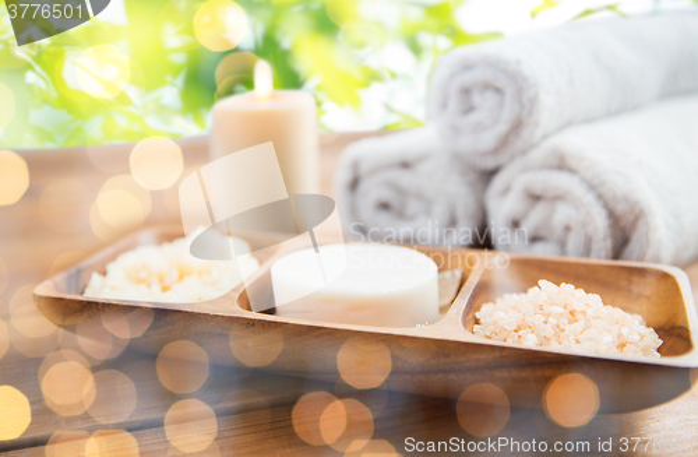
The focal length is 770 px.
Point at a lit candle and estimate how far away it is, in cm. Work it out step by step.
Position in the image: (272, 127)
Edges: (229, 97), (318, 169)
Size in the image = √((318 - 229)² + (169 - 97)²) = 114 px
True size ≈ 7.3 cm
Distance = focal length × true size / size in the image = 770 × 7.3 / 114 = 49.3 cm
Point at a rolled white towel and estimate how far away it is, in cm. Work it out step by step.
Position in the image: (409, 192)
Edges: (335, 175), (483, 208)
Size in the image = √((483 - 335)² + (208 - 175)²) = 152 px
True size ≈ 10.0 cm
Distance = focal length × true size / size in the image = 770 × 10.0 / 152 = 50.7 cm
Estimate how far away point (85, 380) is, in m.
0.384
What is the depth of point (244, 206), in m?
0.492
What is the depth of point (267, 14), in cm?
67.2
